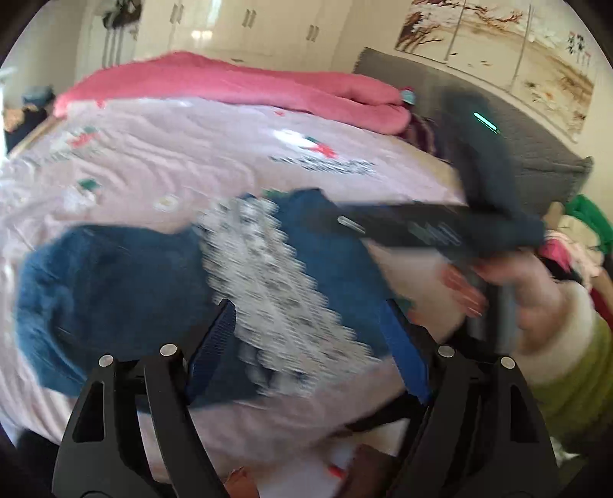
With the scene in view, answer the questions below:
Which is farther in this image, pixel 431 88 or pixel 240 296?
pixel 431 88

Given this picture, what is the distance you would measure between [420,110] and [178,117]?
162.0 centimetres

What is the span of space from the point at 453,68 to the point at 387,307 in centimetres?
208.6

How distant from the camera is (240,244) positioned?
21.9cm

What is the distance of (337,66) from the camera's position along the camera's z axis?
2422 mm

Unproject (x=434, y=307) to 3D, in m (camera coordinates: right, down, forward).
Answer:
(0.169, 0.084, 0.269)

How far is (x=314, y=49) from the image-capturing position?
2.169 metres

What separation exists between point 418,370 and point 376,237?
7.9 centimetres

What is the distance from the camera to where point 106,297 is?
13.1cm

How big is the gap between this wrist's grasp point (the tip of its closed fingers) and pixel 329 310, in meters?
0.083

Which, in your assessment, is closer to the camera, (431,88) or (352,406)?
(352,406)

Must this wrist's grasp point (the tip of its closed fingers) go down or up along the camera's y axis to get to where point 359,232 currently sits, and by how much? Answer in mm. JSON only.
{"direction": "up", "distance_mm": 42}

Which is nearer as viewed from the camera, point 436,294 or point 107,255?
point 107,255

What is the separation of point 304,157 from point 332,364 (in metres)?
0.407

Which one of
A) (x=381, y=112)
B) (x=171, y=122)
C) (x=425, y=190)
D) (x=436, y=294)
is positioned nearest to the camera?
(x=436, y=294)

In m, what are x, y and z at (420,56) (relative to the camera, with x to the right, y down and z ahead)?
(0.996, -1.628, 1.369)

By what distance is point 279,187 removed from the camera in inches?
14.22

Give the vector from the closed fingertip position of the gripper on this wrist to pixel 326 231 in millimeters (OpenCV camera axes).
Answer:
(15, -43, 30)

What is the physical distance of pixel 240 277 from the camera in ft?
0.653

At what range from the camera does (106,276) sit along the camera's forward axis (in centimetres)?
14.2

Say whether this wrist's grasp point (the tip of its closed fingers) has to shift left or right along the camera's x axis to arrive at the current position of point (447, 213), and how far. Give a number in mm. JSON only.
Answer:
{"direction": "right", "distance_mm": 74}

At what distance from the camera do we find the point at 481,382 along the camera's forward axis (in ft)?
0.182

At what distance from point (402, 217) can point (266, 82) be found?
784 millimetres

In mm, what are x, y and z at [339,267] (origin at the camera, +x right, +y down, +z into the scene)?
(35, 24, 243)

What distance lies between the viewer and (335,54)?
228.8 cm

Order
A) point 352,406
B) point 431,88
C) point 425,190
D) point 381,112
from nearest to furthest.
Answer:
point 352,406, point 425,190, point 381,112, point 431,88

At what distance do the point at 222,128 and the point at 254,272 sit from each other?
420mm
